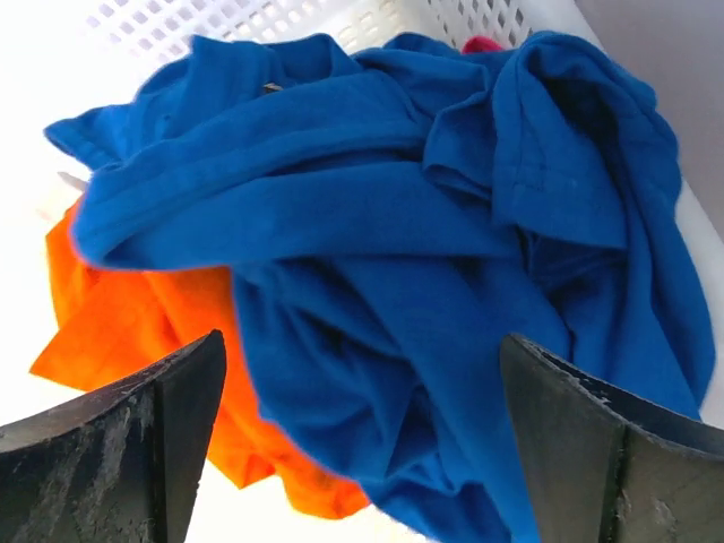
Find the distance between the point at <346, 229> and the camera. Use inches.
Roughly 6.0 inches from the viewpoint.
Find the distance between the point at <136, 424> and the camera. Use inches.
Roughly 3.6 inches from the viewpoint.
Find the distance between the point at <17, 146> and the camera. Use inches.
Roughly 14.3 inches from the viewpoint.
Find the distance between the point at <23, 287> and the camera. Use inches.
Roughly 15.6 inches from the viewpoint.
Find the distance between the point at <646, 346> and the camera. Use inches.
Roughly 6.4 inches from the viewpoint.
